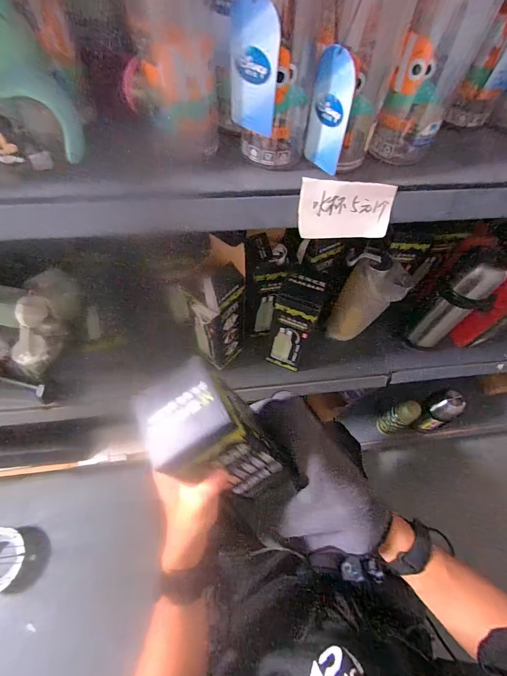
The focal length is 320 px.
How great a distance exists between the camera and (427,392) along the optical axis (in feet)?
3.212

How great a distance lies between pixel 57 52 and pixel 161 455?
351 mm

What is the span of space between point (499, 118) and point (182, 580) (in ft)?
1.972

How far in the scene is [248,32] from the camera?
0.762 feet

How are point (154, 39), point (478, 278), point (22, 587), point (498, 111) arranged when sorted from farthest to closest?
1. point (22, 587)
2. point (478, 278)
3. point (498, 111)
4. point (154, 39)

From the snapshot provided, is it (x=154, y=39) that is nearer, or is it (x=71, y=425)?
(x=154, y=39)

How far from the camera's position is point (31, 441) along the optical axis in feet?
3.445

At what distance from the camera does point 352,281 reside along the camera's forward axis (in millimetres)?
637

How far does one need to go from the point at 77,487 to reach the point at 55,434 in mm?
213

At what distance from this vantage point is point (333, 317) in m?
0.697

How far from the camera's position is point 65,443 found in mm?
1123

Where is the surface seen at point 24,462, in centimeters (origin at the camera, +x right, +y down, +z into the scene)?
(-72.8, 39.6, 103.1)

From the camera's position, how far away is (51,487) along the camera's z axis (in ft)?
3.712

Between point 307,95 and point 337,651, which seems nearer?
point 307,95

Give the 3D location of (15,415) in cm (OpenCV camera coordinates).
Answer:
(-66.6, 21.7, 90.7)

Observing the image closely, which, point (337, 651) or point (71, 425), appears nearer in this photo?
point (337, 651)

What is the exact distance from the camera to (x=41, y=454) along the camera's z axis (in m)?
1.070

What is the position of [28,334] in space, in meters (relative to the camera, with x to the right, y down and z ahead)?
(-0.445, -0.007, 0.641)

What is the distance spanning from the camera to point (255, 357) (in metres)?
0.737

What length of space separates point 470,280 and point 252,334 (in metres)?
0.421

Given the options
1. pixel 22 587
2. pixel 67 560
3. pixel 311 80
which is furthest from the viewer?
pixel 67 560

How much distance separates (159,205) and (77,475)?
985mm
